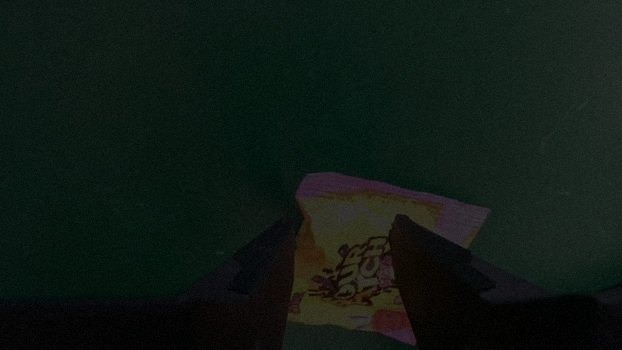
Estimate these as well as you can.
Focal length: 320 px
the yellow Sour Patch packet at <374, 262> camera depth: 125 mm
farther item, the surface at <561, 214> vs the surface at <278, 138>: the surface at <561, 214>
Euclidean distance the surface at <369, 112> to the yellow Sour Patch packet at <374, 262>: 59 mm
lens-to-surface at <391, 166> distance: 121 mm
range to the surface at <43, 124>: 97 mm
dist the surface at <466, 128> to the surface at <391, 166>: 32 mm
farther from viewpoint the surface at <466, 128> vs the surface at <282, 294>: the surface at <466, 128>
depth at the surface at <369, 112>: 111 mm
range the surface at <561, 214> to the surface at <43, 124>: 205 mm
